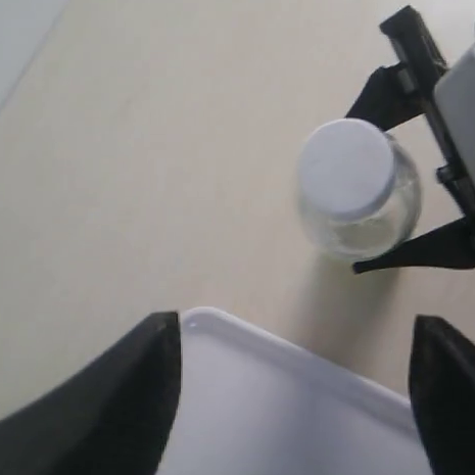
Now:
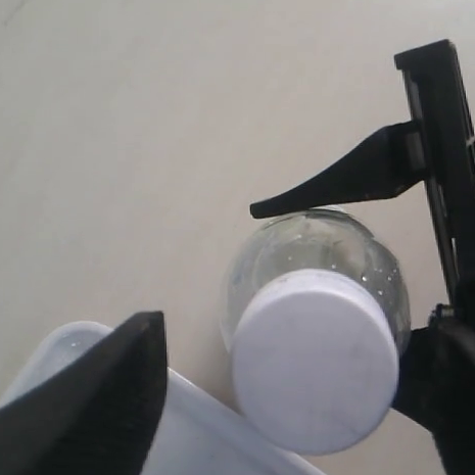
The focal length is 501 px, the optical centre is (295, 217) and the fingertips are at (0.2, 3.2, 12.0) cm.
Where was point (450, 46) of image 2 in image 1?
[412, 9]
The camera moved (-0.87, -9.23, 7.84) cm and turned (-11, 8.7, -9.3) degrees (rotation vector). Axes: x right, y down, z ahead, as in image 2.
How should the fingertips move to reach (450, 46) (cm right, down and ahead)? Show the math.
Match in image 1: (412, 9)
Lens distortion: small
With the camera's turn undone = (412, 9) rotated by (11, -8.7, 9.3) degrees = (384, -88)
Parallax in y = -88 − 46 = -134 px
Pixels from centre = -88 − 217 = -305 px
Depth = (focal length × move down − pixels from centre × move ahead) ÷ parallax = (501 × (-9.23) − (-305) × 7.84) ÷ (-134) = (-4624.23 − (-2391.2)) ÷ (-134) = -2233.03 ÷ (-134) = 16.7 cm
Right of the camera = (x − centre x) × depth ÷ focal length = (450 − 295) × 16.7 ÷ 501 = 5.2 cm
Down from the camera = (y − centre y) × depth ÷ focal length = (46 − 217) × 16.7 ÷ 501 = -5.7 cm
Offset = (right, down, depth) − fingertips = (5.2, -5.7, 16.7) − (0.2, 3.2, 12.0) = (5.0, -8.9, 4.7) cm
If I closed now, would that point be between the fingertips? no
